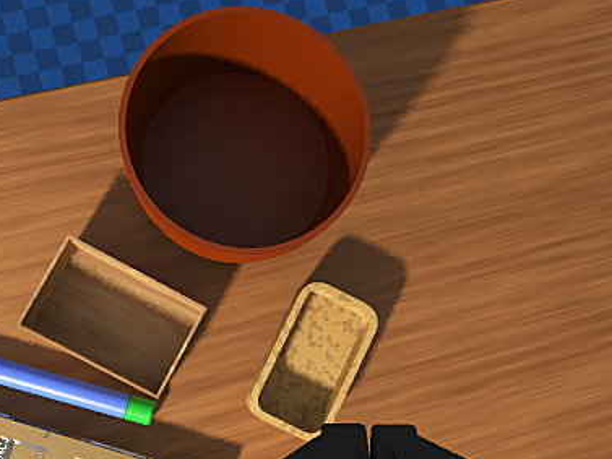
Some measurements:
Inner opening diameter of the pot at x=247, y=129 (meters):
0.109
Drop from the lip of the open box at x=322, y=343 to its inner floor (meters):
0.020
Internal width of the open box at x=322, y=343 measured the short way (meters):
0.037
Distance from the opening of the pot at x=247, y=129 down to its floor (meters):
0.069
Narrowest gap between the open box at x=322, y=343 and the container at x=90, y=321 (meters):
0.039
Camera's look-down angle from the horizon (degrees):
77
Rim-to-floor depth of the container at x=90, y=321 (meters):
0.029
